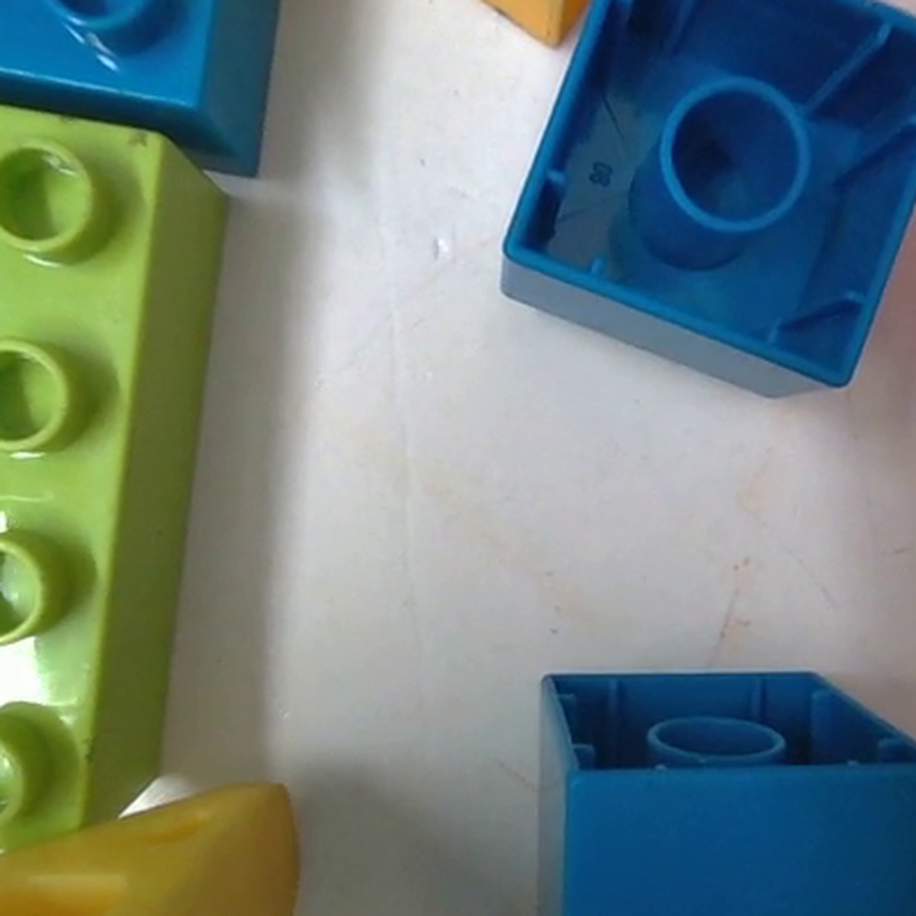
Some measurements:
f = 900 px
Q: Find the blue lego located at (750, 115) in the image. Is the blue brick located at (156, 46) to the right or left of it?
A: left
Q: Determine whether the light green plastic brick located at (30, 256) must be displaced right or left in the image frame to align with the gripper.
A: right
Q: Is 30 millimeters forward too far, in the sense that the gripper's fingertips would go past the blue lego located at (750, 115)?
A: yes
